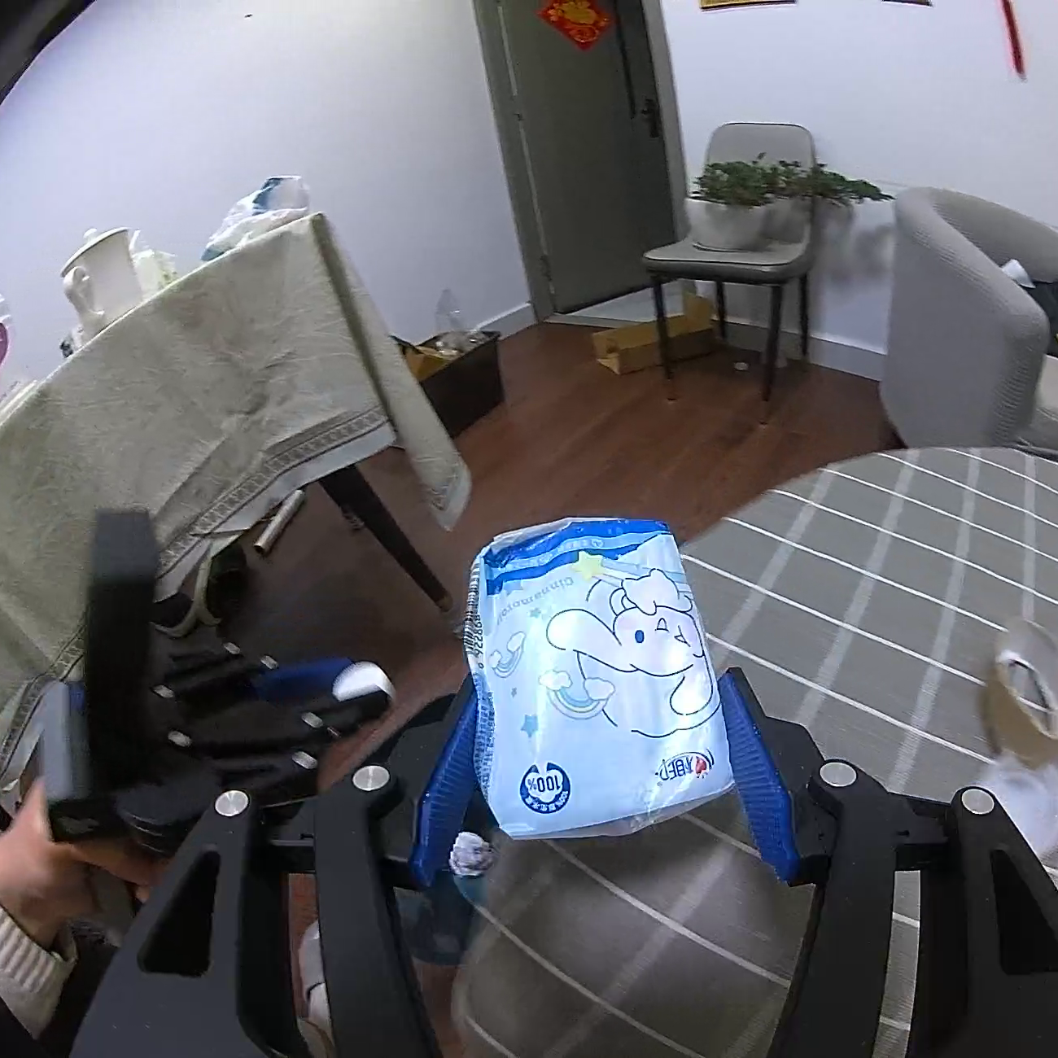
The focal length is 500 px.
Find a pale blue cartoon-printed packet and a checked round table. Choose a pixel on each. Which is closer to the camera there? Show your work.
Pale blue cartoon-printed packet: pixel (595, 683), depth ≈ 10.7 cm
Checked round table: pixel (891, 568), depth ≈ 20.1 cm
Compare the depths: 10.7 < 20.1
Answer: pale blue cartoon-printed packet
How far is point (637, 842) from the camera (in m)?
0.137
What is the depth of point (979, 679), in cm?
15.3
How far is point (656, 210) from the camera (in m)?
2.214
